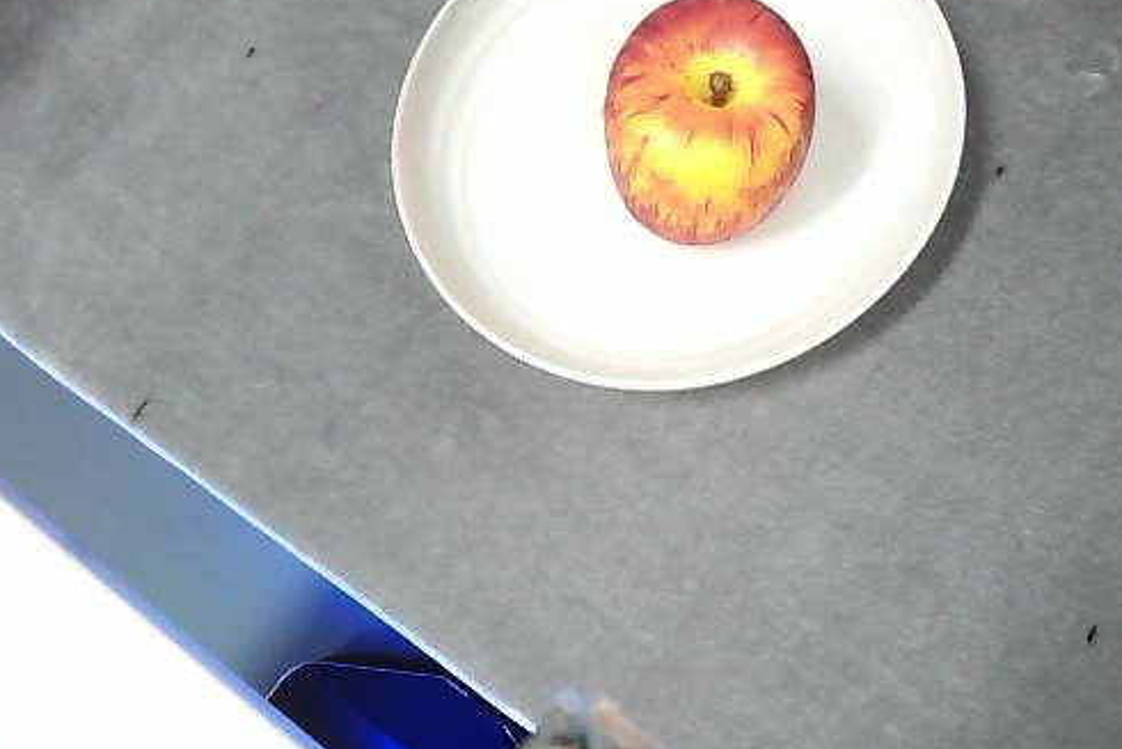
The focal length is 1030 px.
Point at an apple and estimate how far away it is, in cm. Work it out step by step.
Position in the image: (713, 88)
Endpoints: (605, 117), (814, 117)
Span in the image = 814 - 605 = 209 px
Physical span ≈ 6.5 cm
Distance from the camera = focal length · physical span / span in the image = 1030 · 6.5 / 209 = 32.0 cm
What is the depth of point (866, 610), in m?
0.342
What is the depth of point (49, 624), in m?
0.423
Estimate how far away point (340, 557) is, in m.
0.376
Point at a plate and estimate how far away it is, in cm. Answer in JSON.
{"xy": [518, 225], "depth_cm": 39.0}
